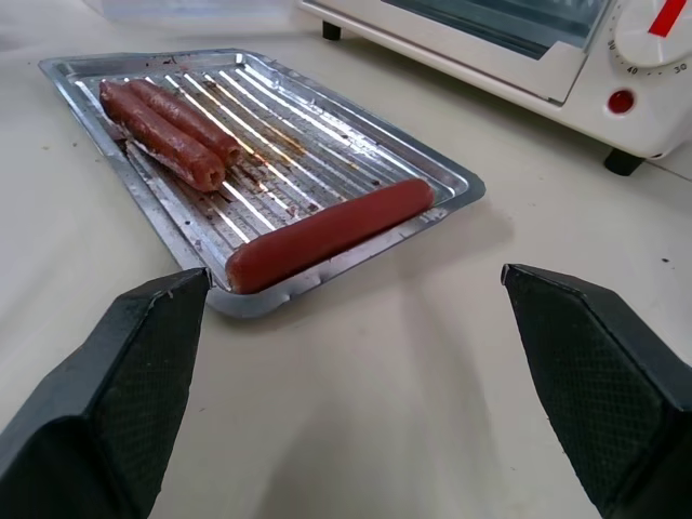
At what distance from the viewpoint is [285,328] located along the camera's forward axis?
13.9 centimetres

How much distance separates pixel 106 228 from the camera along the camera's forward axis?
0.554 ft

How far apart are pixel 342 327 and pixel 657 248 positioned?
174 mm

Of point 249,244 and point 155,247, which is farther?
point 155,247

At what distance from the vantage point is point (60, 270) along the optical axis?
0.149m

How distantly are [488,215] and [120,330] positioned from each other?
0.601 ft

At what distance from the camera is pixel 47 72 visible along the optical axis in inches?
9.01

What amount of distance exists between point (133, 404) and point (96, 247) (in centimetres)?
11.8

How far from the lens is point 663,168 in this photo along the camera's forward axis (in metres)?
0.286

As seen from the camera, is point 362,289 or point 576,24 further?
point 576,24

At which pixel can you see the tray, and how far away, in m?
(439, 174), 0.211 m

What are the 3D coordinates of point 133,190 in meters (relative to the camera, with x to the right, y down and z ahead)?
(-0.080, -0.026, 0.166)

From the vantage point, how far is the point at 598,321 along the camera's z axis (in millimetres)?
68

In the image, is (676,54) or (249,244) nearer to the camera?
(249,244)

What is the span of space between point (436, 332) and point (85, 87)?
0.768ft

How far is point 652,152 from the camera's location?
0.247 metres

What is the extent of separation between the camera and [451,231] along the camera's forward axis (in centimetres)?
19.3

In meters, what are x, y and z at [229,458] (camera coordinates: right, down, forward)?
(-0.027, 0.051, 0.105)
